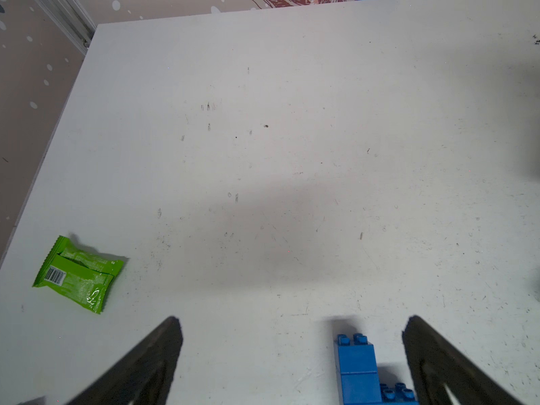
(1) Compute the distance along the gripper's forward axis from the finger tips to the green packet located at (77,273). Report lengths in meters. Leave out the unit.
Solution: 0.124
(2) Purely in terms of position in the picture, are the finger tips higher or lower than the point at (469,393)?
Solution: higher
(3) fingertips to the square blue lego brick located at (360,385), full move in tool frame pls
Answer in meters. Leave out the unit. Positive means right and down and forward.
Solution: [0.058, 0.127, 0.040]
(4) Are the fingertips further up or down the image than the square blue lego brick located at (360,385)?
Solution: up
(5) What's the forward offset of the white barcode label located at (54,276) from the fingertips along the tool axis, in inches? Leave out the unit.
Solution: 4.9
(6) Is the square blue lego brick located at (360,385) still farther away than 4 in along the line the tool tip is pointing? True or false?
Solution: false
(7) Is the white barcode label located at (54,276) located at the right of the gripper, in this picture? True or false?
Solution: false
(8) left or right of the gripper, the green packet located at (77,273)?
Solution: left
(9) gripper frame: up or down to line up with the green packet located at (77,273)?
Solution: down
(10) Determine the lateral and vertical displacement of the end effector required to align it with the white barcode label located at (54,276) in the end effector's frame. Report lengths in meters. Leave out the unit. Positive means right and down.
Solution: [-0.258, 0.096]
